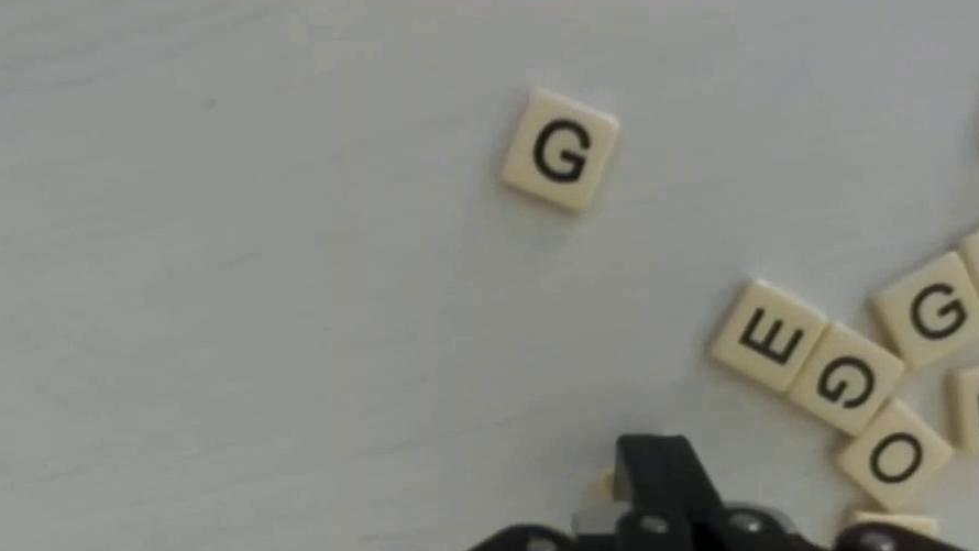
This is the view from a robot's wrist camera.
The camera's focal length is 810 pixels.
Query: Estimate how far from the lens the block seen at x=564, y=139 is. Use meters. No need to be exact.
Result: Around 0.16 m.
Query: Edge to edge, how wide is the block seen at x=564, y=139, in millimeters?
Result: It measures about 19 mm.
